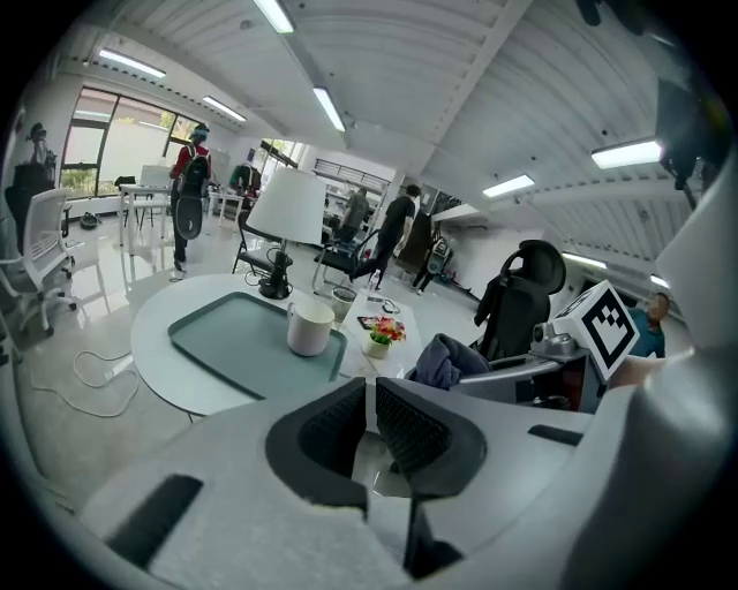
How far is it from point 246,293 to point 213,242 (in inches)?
113.63

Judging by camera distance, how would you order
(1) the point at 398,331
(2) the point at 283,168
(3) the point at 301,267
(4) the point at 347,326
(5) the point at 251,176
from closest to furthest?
(2) the point at 283,168
(1) the point at 398,331
(4) the point at 347,326
(3) the point at 301,267
(5) the point at 251,176

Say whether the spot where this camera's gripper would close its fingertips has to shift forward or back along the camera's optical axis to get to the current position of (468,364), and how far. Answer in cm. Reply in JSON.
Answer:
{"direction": "forward", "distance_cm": 4.4}

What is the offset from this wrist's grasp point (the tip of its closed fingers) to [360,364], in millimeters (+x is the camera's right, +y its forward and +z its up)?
(-44, 591, -246)

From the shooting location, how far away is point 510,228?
362.3cm

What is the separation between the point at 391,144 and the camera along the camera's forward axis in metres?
2.729

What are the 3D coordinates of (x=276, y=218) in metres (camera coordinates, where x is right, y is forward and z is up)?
(-0.214, 0.359, 0.174)

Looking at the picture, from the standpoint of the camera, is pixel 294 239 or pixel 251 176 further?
pixel 251 176

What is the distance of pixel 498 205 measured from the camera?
3.027 metres

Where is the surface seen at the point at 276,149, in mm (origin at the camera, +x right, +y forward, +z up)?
(-2590, 3720, 4038)

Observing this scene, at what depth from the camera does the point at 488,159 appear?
2.040m

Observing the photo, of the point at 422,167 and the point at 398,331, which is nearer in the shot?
the point at 398,331

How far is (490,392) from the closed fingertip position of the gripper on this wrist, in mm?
100

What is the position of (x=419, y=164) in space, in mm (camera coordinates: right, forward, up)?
(1034, 3051, 2665)

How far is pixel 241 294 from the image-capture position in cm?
41.9

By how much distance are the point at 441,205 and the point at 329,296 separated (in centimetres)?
485.6

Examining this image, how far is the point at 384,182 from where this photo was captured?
13.333 feet

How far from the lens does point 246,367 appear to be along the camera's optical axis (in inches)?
9.95

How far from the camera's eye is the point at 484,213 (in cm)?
366.9

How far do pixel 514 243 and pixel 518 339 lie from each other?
464.8cm

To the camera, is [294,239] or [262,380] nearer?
[262,380]

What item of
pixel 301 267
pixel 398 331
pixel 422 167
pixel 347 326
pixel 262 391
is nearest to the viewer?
pixel 262 391

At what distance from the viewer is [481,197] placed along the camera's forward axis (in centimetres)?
320.2

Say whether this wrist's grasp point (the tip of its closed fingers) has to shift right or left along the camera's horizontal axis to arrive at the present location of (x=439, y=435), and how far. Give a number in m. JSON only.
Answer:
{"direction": "right", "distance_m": 0.018}

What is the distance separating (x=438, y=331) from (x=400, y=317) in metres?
1.472

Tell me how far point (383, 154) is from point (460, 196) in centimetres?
204.5

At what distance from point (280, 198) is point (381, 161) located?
417.0 centimetres
